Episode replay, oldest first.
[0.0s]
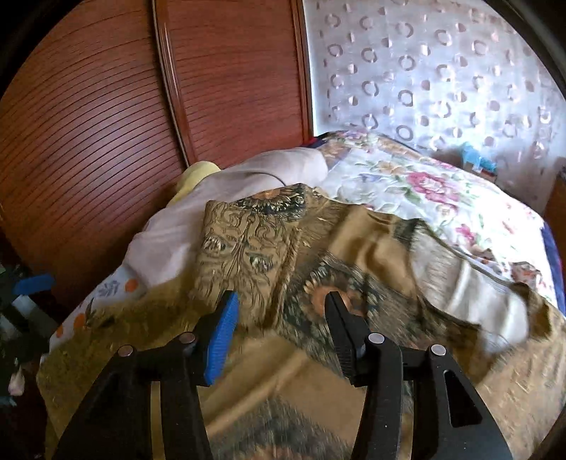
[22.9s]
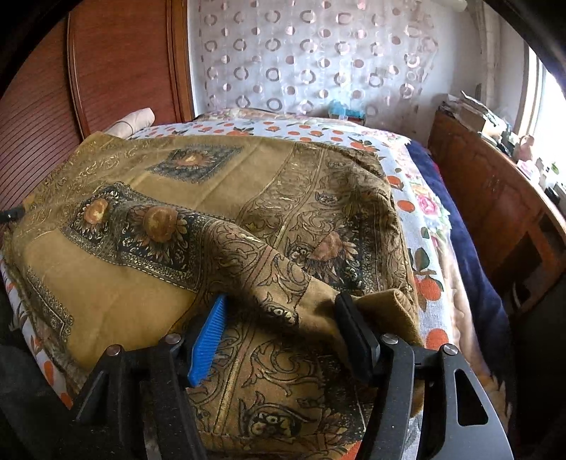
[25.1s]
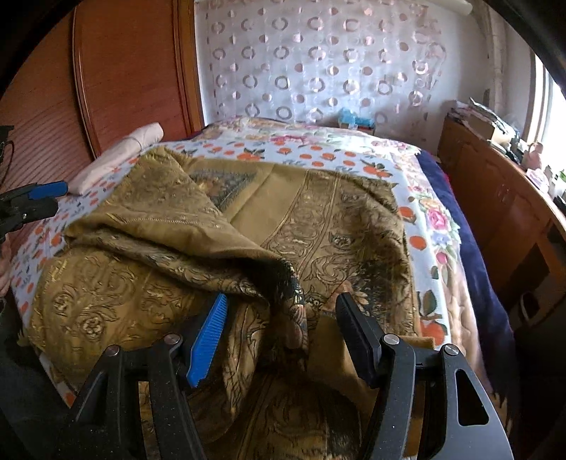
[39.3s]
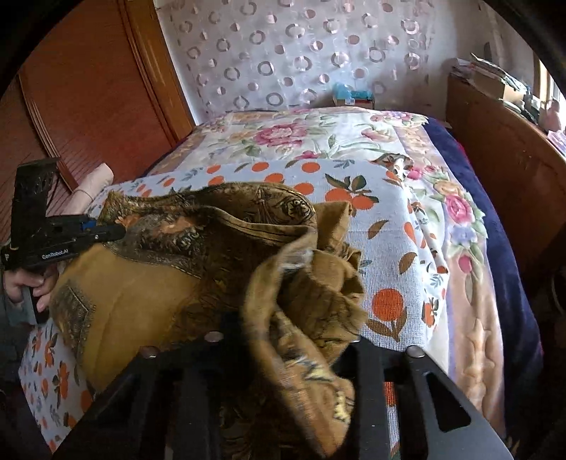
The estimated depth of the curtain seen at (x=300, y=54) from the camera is 49 in.
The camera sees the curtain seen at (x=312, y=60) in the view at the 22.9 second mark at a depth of 55 in.
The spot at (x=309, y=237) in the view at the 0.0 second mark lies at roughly 10 in from the camera.
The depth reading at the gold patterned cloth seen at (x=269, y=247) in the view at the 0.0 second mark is 10 in.
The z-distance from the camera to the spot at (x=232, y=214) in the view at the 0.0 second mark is 10 in.
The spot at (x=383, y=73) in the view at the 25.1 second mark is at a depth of 51 in.
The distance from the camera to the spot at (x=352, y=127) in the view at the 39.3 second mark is 36 in.
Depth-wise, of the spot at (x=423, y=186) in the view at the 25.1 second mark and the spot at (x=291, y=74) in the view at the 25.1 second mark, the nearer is the spot at (x=423, y=186) in the view at the 25.1 second mark.
